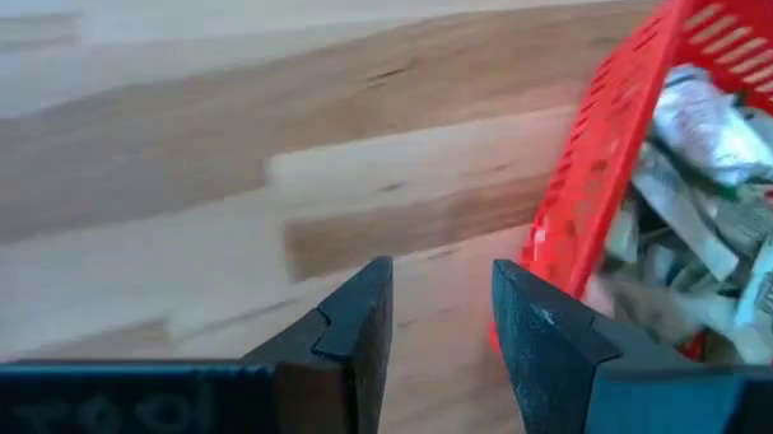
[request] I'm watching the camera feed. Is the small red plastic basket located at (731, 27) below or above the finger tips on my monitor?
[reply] In the image, the small red plastic basket located at (731, 27) is above the finger tips.
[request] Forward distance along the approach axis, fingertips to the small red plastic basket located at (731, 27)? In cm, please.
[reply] Along where the gripper points, the separation between its tips and the small red plastic basket located at (731, 27) is 5.6 centimeters.
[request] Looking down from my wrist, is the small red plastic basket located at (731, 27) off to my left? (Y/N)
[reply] N
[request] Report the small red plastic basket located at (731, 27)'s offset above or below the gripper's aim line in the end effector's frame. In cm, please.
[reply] The up/down move of the end effector in its own frame that lines it up with the small red plastic basket located at (731, 27) is 6.6 centimeters up.
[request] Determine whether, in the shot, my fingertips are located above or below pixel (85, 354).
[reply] In the shot, the fingertips are above pixel (85, 354).
